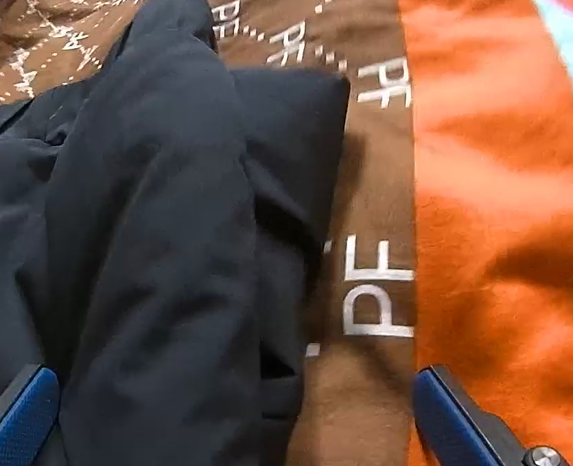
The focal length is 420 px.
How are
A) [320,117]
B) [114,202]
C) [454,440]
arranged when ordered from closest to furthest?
[454,440] → [114,202] → [320,117]

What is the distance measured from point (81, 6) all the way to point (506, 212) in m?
0.680

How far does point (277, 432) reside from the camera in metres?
0.103

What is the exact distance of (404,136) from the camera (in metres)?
0.146

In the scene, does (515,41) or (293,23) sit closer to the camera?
(515,41)

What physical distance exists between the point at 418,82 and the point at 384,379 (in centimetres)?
11.6

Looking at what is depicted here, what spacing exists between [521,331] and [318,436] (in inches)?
2.49

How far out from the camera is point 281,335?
0.108 metres

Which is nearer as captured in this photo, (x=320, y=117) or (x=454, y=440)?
(x=454, y=440)

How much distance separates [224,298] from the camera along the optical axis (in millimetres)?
97

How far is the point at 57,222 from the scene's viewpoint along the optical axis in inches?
4.52

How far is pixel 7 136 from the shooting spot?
171 mm

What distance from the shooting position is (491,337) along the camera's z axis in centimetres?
10.4

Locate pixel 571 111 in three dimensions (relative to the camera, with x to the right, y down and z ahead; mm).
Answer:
(111, -47, 130)

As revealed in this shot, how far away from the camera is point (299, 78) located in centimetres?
14.8

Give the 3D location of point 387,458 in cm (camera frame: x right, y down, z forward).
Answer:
(2.8, 5.9, 9.8)

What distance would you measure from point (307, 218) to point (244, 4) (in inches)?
7.80

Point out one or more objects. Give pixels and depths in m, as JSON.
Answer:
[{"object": "bedspread", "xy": [505, 182], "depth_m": 0.121}, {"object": "jacket", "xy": [141, 182], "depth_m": 0.106}]
